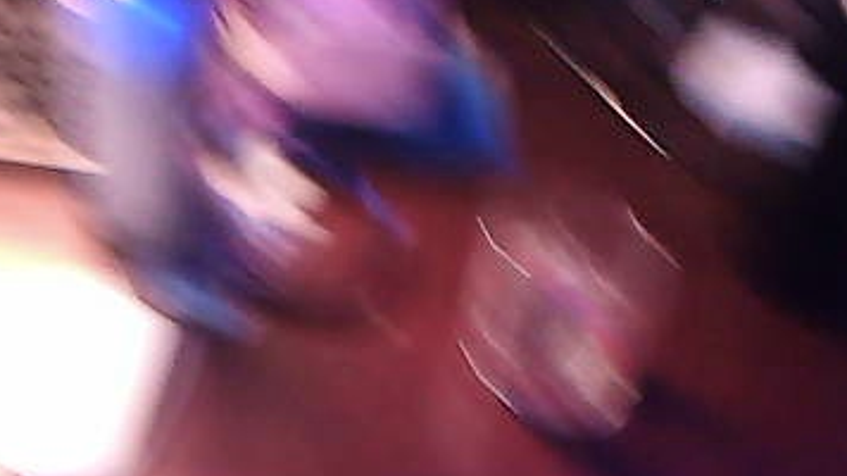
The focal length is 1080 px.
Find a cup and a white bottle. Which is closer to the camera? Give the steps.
Cup: at (562, 317), depth: about 49.6 cm
White bottle: at (136, 101), depth: about 55.2 cm
Compare the depths: 49.6 < 55.2
Answer: cup
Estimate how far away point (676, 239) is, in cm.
66.8
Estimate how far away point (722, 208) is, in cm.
69.4
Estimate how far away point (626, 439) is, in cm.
54.7
